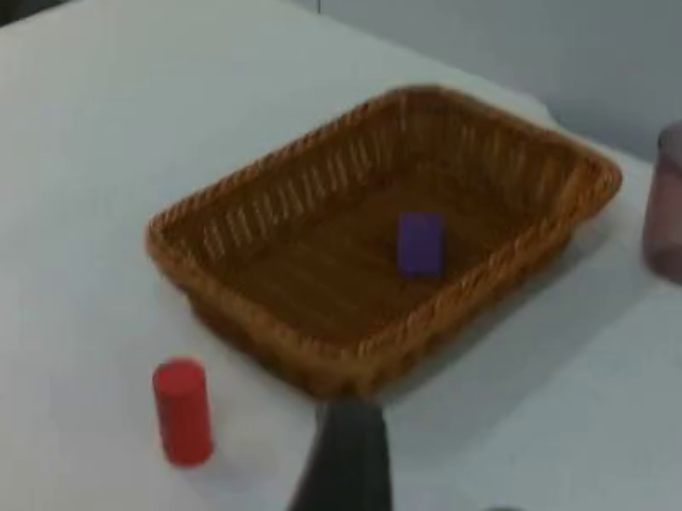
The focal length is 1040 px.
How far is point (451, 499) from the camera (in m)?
0.566
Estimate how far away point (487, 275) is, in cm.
63.0
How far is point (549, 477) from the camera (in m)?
0.578
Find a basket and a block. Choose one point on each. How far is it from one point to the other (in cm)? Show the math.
Basket: pixel (280, 252), depth ≈ 73.9 cm
Block: pixel (417, 227), depth ≈ 70.7 cm
Gap across the image ≈ 9.5 cm
Depth gap = 73.9 - 70.7 = 3.2 cm
Total distance = √(gap across the image² + depth gap²) = √(9.5² + 3.2²) = 10.0 cm
